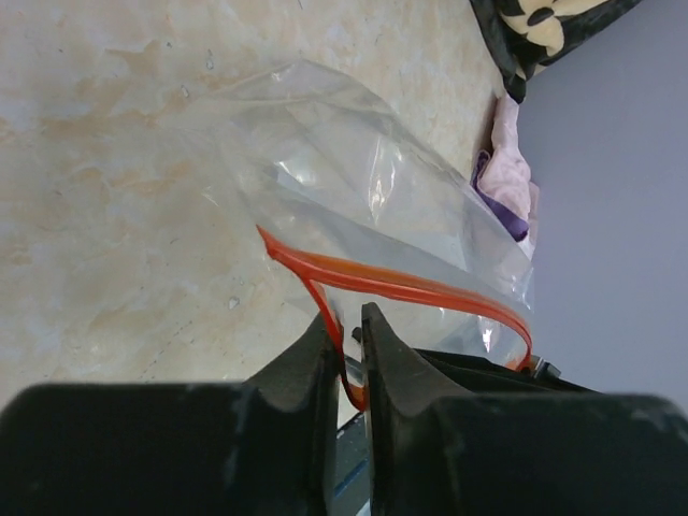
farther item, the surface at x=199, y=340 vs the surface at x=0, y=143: the surface at x=199, y=340
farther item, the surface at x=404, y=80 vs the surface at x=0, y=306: the surface at x=404, y=80
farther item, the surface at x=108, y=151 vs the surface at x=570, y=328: the surface at x=570, y=328
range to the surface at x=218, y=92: 24 centimeters
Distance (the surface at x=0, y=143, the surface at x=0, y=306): 7 centimeters
